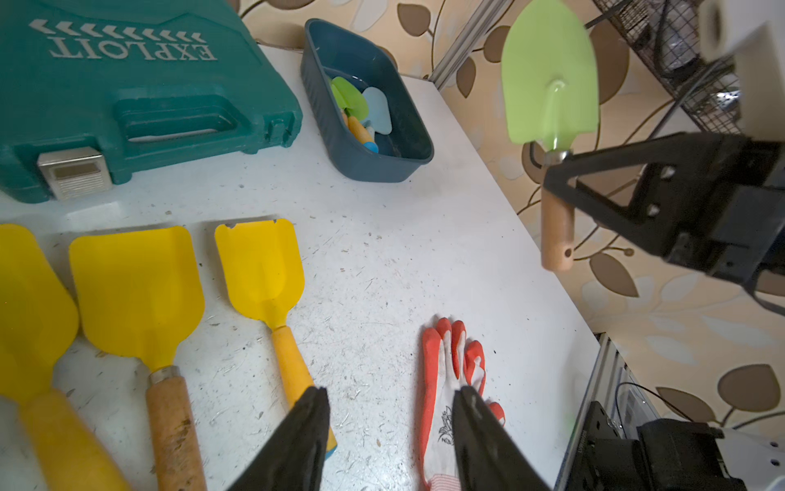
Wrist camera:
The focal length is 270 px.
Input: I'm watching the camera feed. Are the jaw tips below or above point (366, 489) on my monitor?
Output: In the shot, the jaw tips are above point (366, 489).
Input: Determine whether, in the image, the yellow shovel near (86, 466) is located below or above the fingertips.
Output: In the image, the yellow shovel near (86, 466) is below the fingertips.
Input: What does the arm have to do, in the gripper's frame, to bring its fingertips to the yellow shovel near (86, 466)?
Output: Shift 17.3 centimetres to the left, 8.6 centimetres down and 2.3 centimetres forward.
